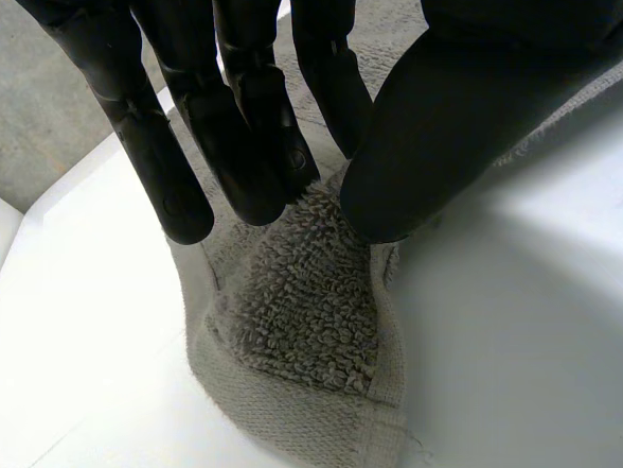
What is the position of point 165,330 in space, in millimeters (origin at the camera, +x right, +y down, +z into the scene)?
(-67, 44, 191)

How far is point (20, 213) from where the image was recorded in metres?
0.596

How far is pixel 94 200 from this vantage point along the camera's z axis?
0.400 metres

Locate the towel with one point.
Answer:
(306, 322)

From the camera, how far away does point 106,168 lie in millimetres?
452

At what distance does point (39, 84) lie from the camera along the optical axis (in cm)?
56.2

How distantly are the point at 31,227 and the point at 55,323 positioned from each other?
30.2 cm

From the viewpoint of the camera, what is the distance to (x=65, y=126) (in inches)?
23.44

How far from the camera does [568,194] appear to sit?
0.138 meters

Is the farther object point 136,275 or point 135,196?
point 135,196

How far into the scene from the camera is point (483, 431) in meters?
0.109

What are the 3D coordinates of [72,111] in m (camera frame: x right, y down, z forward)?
(-0.346, -0.176, 0.591)

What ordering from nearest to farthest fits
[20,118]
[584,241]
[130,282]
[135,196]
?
[584,241], [130,282], [135,196], [20,118]

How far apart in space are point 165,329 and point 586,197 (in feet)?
0.577

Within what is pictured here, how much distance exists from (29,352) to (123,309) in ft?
0.304

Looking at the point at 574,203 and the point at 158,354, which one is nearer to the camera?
the point at 574,203

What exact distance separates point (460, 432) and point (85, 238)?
0.329 m

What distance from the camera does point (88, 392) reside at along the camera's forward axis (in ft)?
0.636
